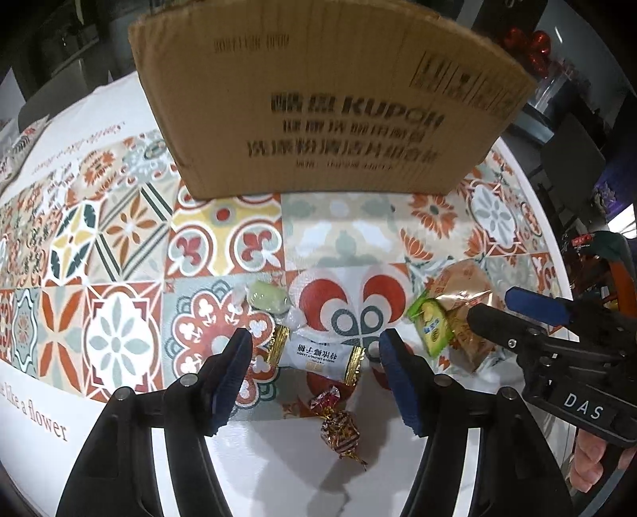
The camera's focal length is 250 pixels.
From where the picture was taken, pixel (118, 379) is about 4.9 inches away.
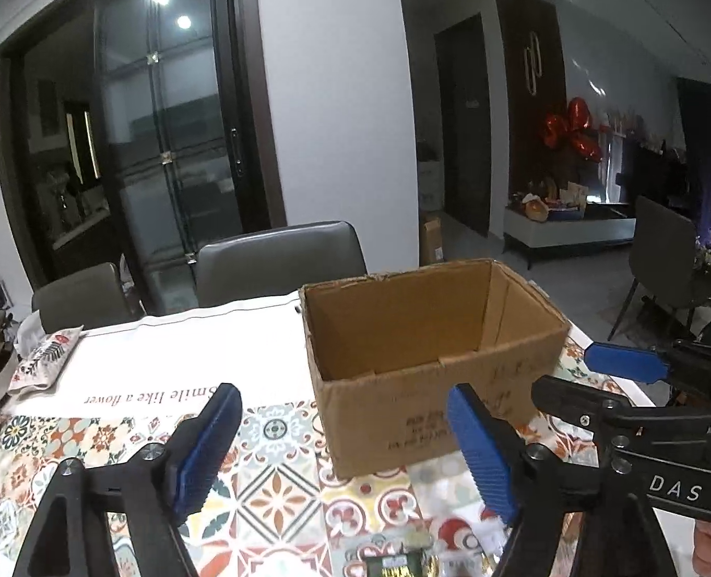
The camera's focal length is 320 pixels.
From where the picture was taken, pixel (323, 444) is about 12.9 inches away.
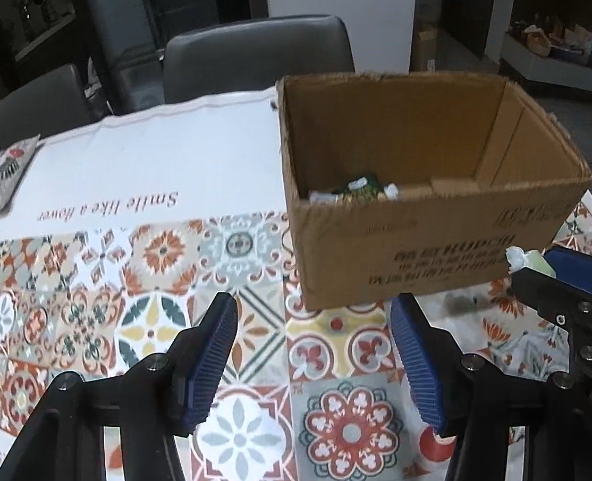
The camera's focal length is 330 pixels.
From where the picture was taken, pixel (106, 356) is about 11.0 inches away.
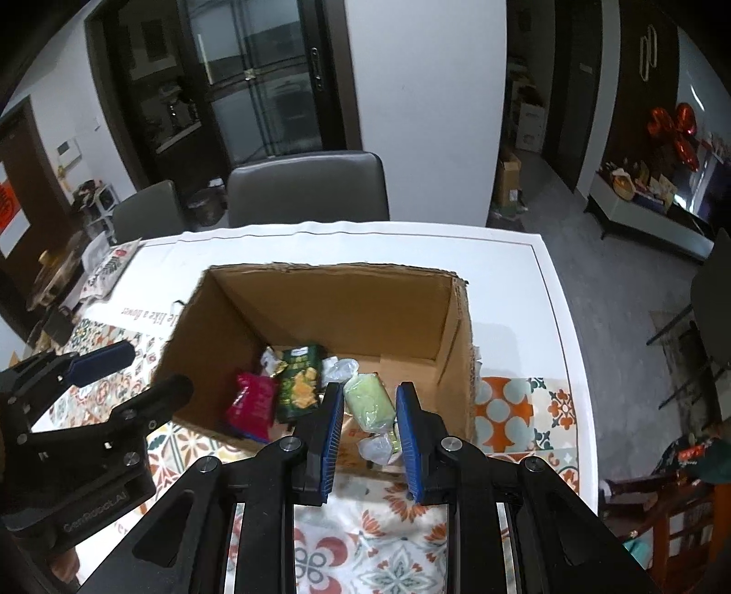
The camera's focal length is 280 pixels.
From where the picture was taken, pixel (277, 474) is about 2.5 inches away.
